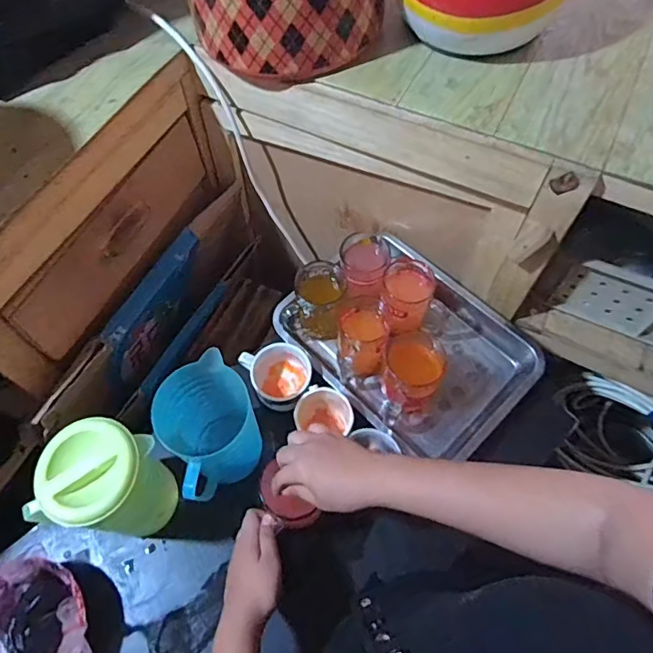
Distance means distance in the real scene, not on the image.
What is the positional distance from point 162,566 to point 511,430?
505 mm

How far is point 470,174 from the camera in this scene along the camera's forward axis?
0.662 metres

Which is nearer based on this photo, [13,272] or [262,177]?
[13,272]

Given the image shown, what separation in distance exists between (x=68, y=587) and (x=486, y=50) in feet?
2.811

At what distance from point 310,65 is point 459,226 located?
0.319m

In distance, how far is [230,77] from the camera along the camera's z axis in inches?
27.72

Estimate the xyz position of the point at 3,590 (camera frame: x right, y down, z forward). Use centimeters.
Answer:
(-39.3, 31.9, 61.8)

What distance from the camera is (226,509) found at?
28.04 inches

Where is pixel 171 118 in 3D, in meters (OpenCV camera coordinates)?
(-0.238, -0.318, 0.748)

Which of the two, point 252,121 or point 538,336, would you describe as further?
point 538,336

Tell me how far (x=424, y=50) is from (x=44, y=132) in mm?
516

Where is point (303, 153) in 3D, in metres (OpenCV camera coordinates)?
(-0.038, -0.275, 0.795)

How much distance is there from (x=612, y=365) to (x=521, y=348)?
0.188 m

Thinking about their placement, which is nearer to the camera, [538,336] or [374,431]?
[374,431]

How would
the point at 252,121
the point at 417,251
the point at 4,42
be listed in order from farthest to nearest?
the point at 417,251
the point at 252,121
the point at 4,42

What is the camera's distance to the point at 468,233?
78.3 centimetres

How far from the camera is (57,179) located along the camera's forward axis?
612 millimetres

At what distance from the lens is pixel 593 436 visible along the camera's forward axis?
1.139 m

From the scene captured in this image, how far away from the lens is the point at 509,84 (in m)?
0.649

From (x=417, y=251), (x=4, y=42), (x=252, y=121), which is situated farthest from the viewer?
(x=417, y=251)

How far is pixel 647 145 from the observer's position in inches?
23.63

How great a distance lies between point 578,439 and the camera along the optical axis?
3.791 feet

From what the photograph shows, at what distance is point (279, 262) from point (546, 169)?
56.6 cm
